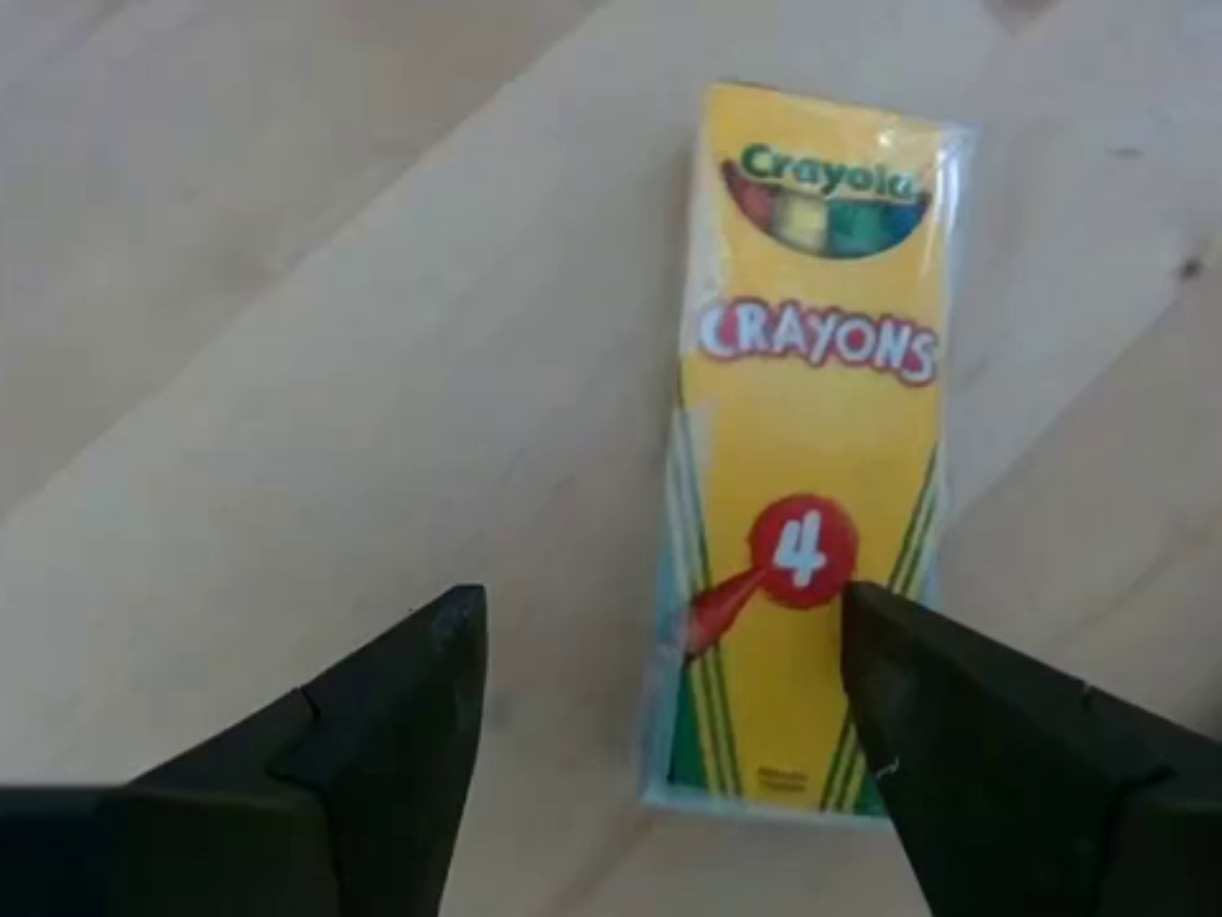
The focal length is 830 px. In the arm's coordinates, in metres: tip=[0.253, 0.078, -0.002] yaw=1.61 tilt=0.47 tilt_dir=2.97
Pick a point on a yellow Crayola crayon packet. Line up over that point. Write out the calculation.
Yellow Crayola crayon packet: at (805, 457)
Where the gripper would land: (658, 609)
Error right in the picture ≈ 0.019 m
Error up in the picture ≈ 0.020 m
Picture right, in the arm's axes = (cos(yaw), sin(yaw)) = (cos(1.61), sin(1.61)) = (-0.039, 0.999)
Picture up, in the arm's axes = (-sin(yaw), cos(yaw)) = (-0.999, -0.039)
Move = error right × picture right + error up × picture up = 0.019 × (-0.039, 0.999) + 0.020 × (-0.999, -0.039) = (-0.021, 0.018) m
Goal = tip + move = (0.253, 0.078) + (-0.021, 0.018) = (0.232, 0.096) m
Length of the move = √((-0.021)² + 0.018²) = 0.028 m
Lined up already (within 0.02 m)? 0.028 ≥ 0.02, so no
